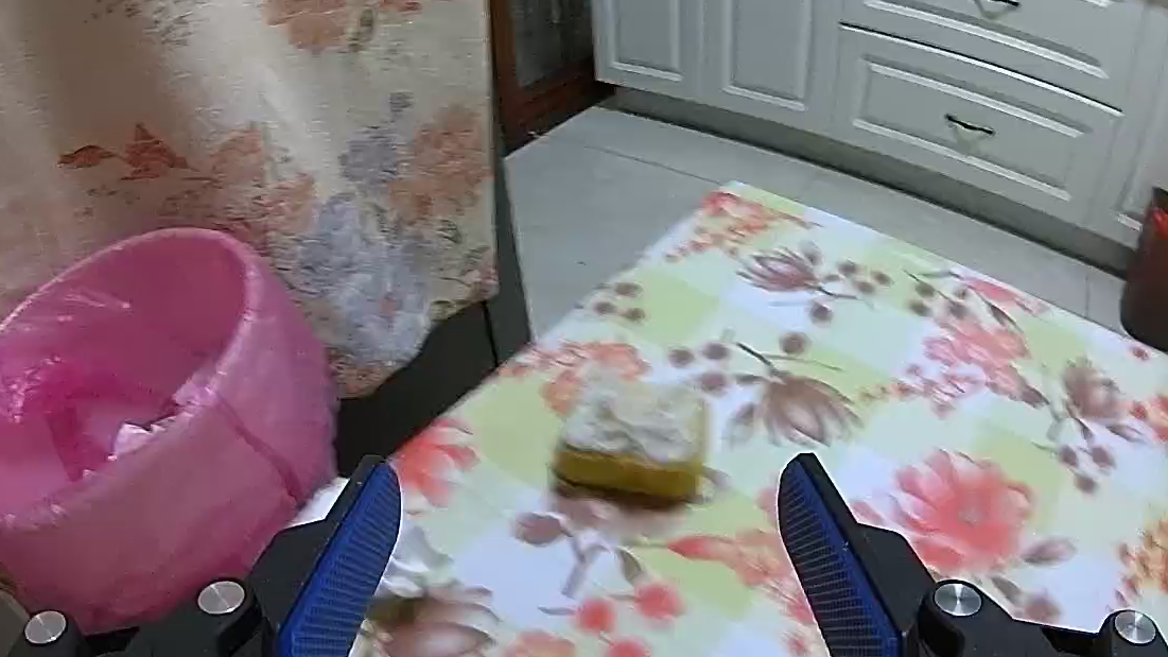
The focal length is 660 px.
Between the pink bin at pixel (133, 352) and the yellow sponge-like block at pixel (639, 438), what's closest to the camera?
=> the yellow sponge-like block
